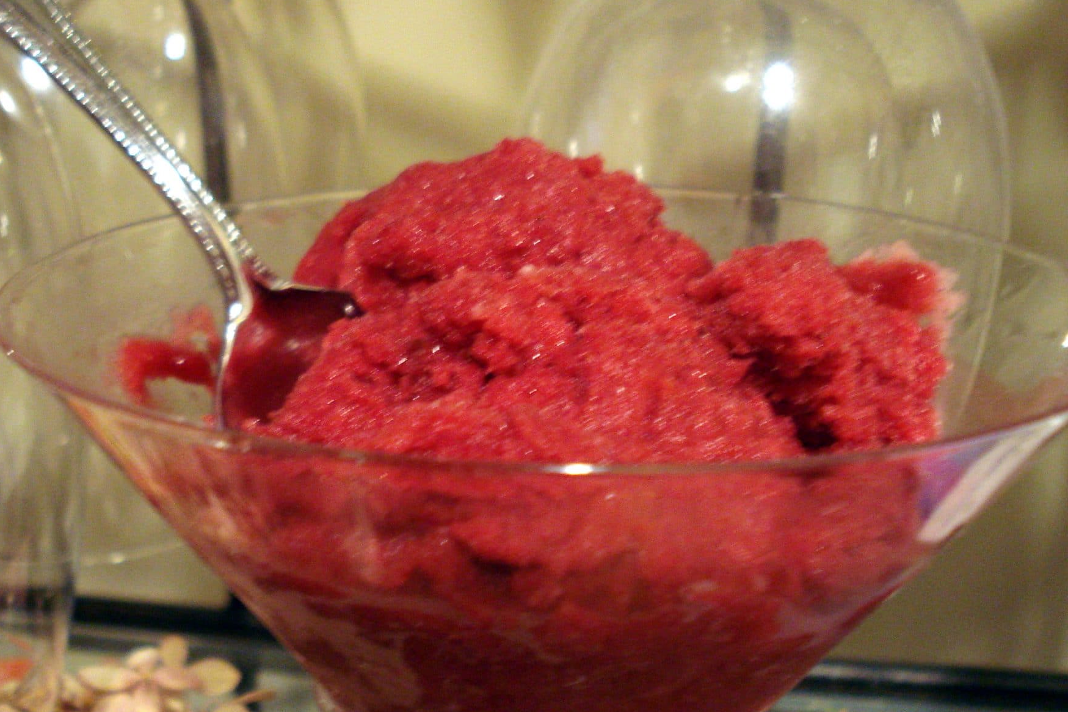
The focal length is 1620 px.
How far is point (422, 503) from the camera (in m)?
0.14
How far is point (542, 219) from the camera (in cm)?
17.6
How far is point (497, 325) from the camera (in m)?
0.16
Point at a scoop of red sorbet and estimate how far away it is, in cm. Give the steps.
Pixel: (599, 328)
Opposite edges: (299, 273), (944, 364)
Size in pixels = √((944 - 299)² + (364 - 273)²) = 651 px
Actual size ≈ 6.7 cm
Distance from the camera = focal length × actual size / size in pixels = 1620 × 6.7 / 651 = 16.7 cm
